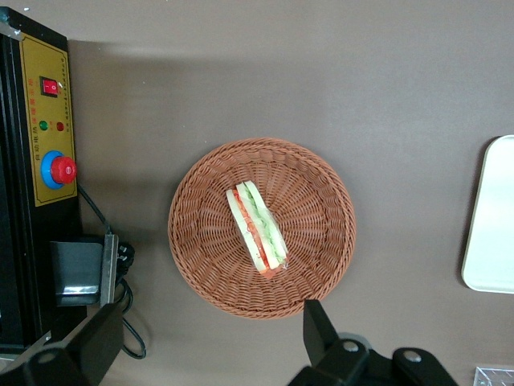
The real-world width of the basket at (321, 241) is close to 29.2 cm.
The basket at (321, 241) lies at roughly 52.8 cm from the camera.
